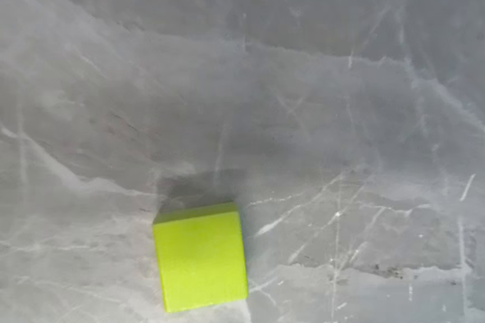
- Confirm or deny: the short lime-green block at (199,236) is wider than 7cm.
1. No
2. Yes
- 1.
